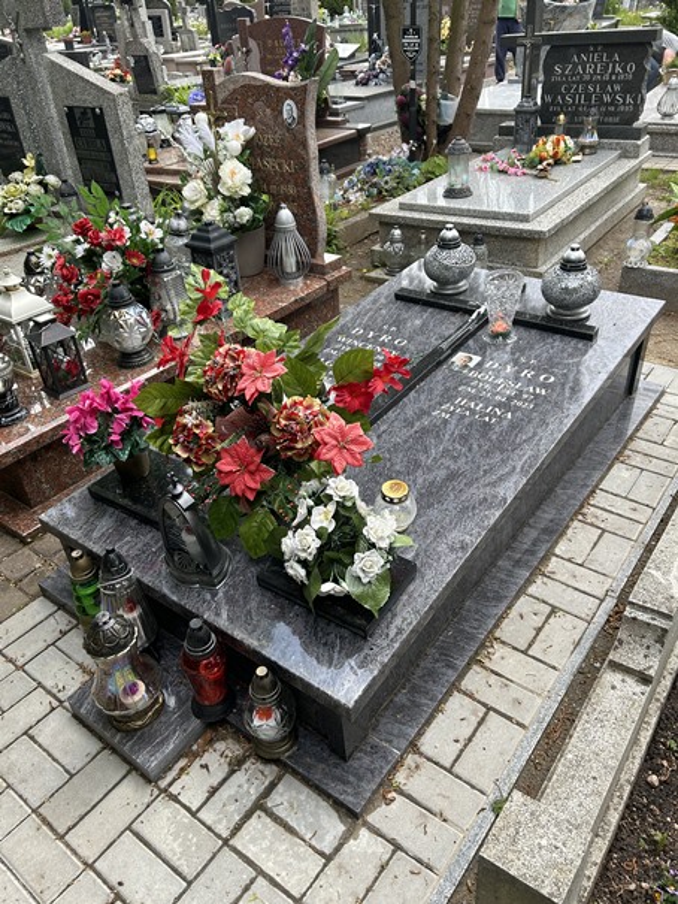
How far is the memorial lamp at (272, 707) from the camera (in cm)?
154.4
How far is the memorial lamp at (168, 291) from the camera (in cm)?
288.9
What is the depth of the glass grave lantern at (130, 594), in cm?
182.9
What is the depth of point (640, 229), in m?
3.623
